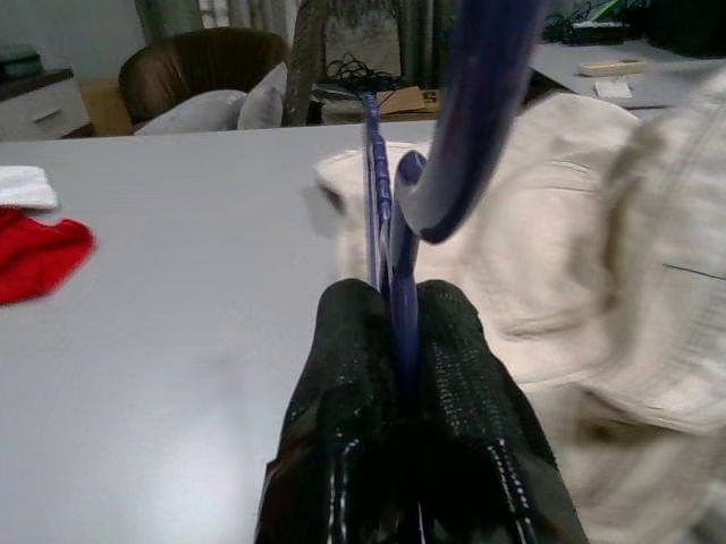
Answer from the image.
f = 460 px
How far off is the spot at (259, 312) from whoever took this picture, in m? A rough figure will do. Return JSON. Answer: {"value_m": 0.32}
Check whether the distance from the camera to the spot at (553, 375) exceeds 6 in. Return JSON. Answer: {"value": true}
